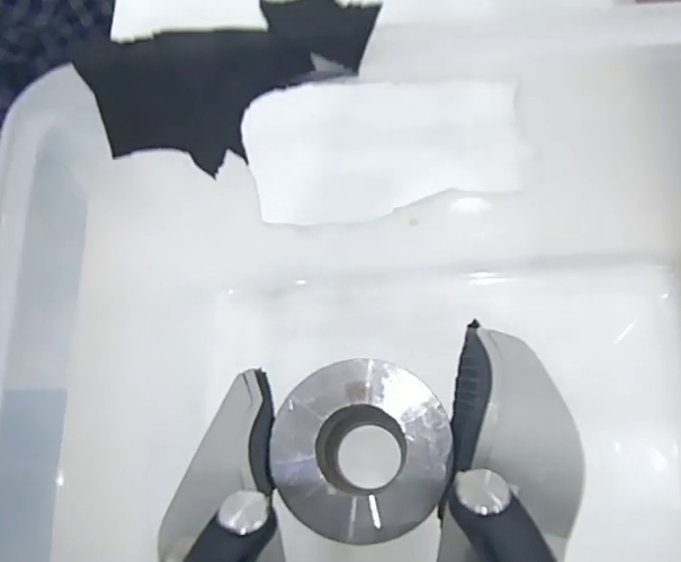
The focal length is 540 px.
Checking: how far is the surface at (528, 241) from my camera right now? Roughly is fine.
0.19 m
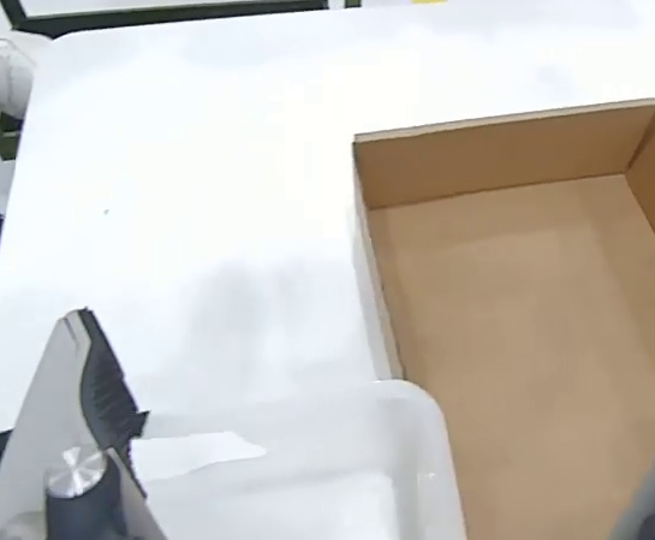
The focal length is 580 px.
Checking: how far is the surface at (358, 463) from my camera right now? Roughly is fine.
0.31 m
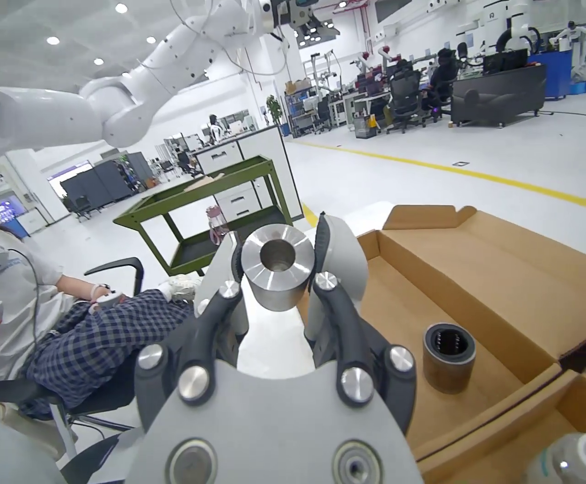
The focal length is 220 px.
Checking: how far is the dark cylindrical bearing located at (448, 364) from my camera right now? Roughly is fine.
0.21 m
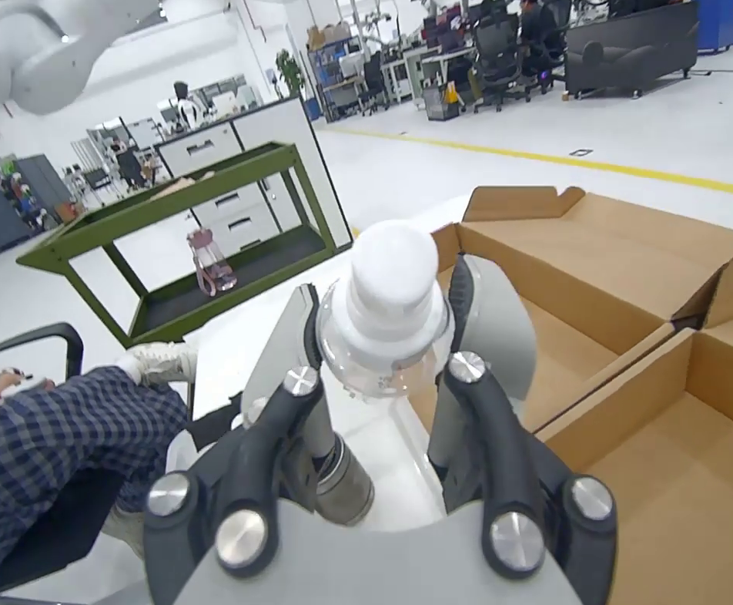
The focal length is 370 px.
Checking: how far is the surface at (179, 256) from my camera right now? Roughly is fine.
3.09 m
